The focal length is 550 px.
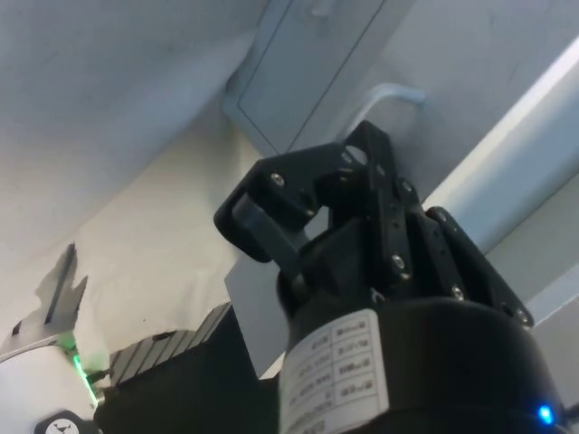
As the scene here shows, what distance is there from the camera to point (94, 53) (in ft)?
1.352

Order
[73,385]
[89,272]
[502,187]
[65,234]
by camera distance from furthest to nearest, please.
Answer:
[73,385] → [89,272] → [65,234] → [502,187]

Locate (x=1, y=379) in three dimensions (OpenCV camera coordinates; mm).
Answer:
(-337, 177, 645)

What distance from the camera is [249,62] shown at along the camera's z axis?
0.516 metres

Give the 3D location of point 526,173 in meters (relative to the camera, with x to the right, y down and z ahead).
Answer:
(0.165, -0.038, 0.388)

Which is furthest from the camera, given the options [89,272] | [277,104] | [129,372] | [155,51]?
[129,372]

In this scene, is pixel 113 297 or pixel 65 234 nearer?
pixel 65 234

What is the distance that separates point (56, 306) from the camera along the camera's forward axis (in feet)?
2.220

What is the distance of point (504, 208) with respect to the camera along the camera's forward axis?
0.410 m

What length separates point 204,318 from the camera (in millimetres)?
1017

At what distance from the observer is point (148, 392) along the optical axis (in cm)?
109.2

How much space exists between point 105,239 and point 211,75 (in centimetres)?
23.3

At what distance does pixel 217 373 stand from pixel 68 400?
51.5 cm

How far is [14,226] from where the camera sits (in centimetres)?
50.0

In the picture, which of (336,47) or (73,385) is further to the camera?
(73,385)

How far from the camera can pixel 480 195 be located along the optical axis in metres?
0.392

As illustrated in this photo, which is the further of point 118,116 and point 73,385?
point 73,385

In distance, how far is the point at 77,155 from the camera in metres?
0.478

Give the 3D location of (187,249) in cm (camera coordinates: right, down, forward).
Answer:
(-14.5, 3.1, 77.1)

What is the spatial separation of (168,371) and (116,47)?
844 mm

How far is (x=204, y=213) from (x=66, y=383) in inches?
10.69

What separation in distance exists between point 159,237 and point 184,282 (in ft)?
0.572

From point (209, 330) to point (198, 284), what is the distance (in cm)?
29.8
